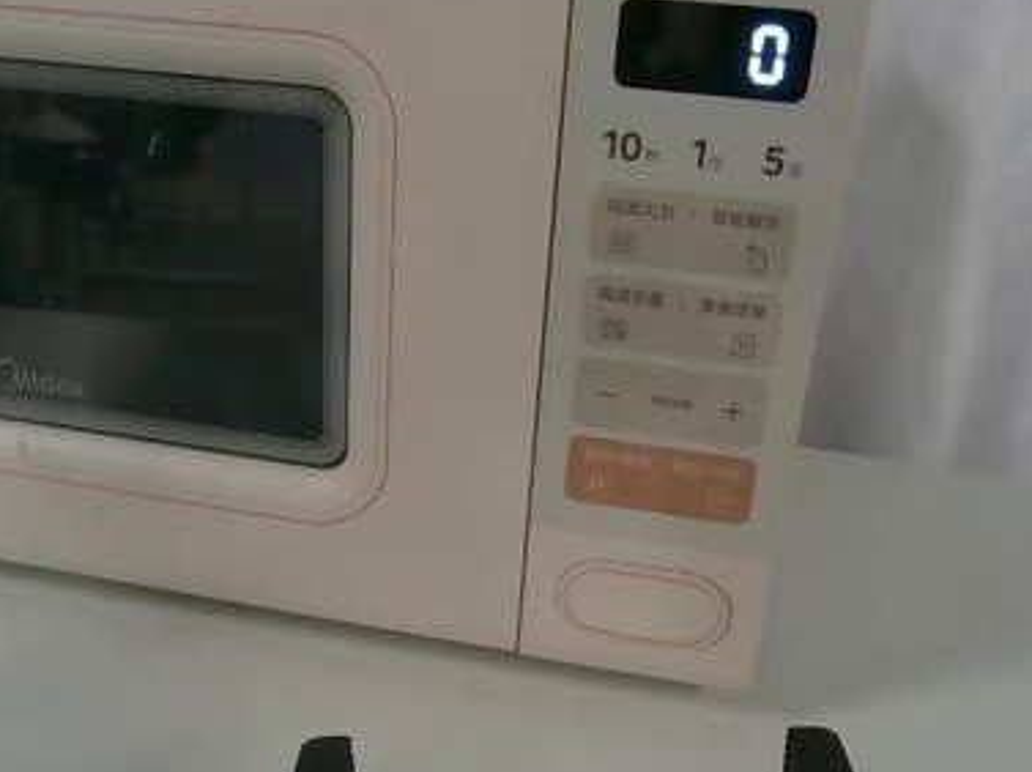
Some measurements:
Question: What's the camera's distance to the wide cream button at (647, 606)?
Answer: roughly 357 mm

